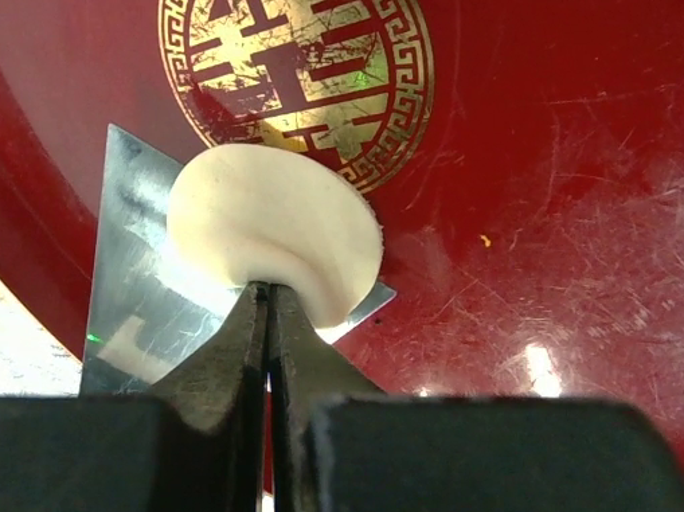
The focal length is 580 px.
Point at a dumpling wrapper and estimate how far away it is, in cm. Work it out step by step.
Location: (273, 223)
Edges: (175, 180), (377, 272)
Span in pixels = √((377 - 175)² + (272 - 180)²) = 222 px
Actual span ≈ 5.5 cm
Depth = focal length × actual span / span in pixels = 580 × 5.5 / 222 = 14.4 cm
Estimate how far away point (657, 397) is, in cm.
13.1
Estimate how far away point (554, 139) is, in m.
0.110
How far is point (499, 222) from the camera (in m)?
0.126
